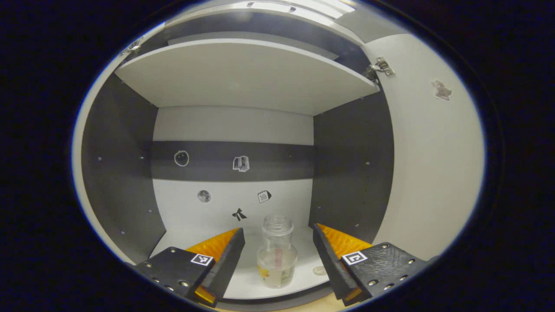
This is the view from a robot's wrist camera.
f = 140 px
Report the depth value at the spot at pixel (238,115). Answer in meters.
It's roughly 0.365 m from the lens.

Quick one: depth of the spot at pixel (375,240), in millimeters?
Depth: 184 mm.

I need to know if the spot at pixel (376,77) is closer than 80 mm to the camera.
no

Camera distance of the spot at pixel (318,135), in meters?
Looks like 0.424 m.

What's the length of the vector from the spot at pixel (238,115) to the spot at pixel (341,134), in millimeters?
They're about 288 mm apart.

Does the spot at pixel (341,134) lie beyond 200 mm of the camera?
yes

